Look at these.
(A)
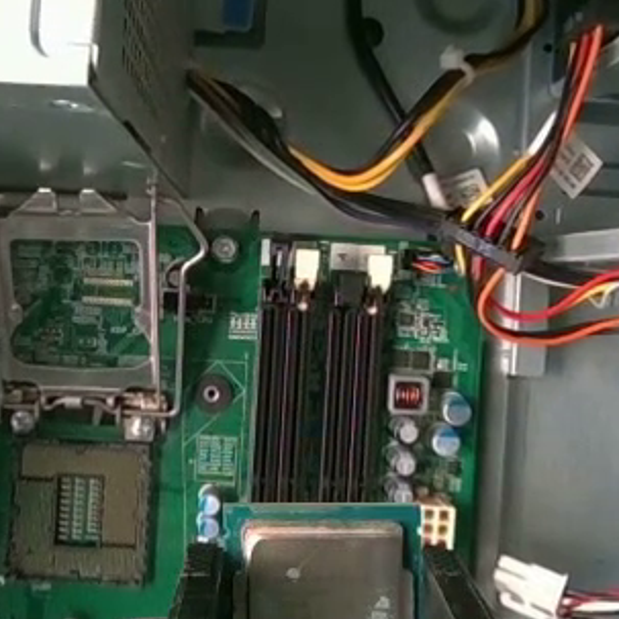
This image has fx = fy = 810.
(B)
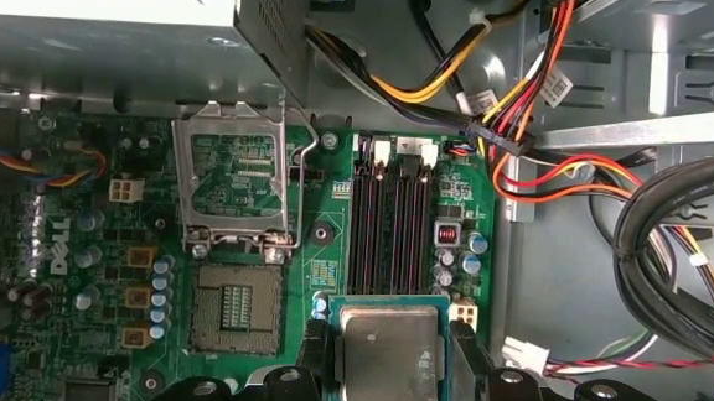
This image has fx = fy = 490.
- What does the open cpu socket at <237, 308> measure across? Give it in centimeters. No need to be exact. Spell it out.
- four centimetres
